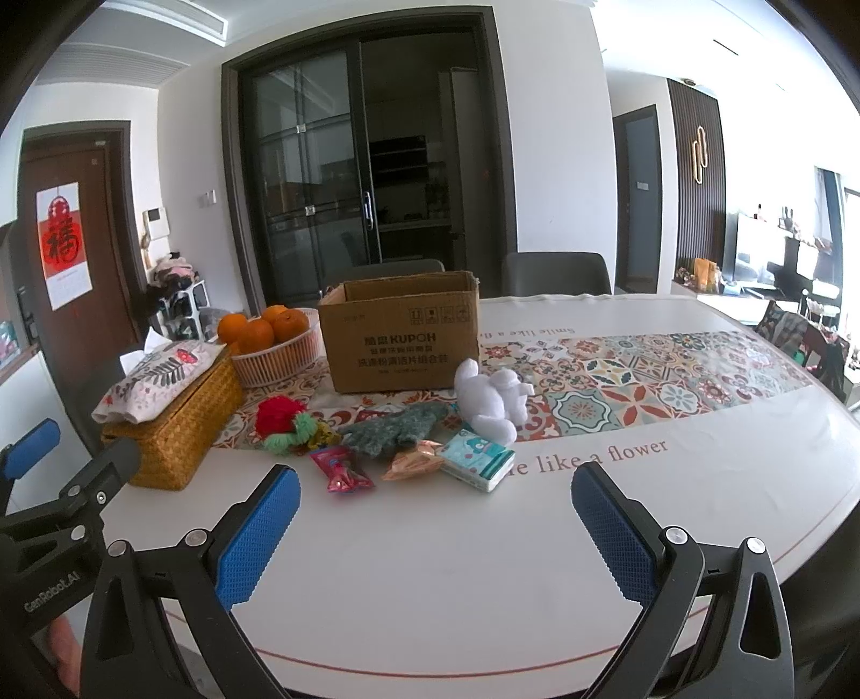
(1) If a lid made to fit the white plush toy were put over the cardboard box located at [395, 333], would it be too small?
Options: yes | no
Solution: yes
(2) Is it true that the part of the wicker tissue box located at [174, 442] is anywhere but the right half of the image?
Options: yes | no
Solution: yes
(3) Which would use up less space in a suitcase: the cardboard box located at [395, 333] or the white plush toy?
Options: the white plush toy | the cardboard box
Solution: the white plush toy
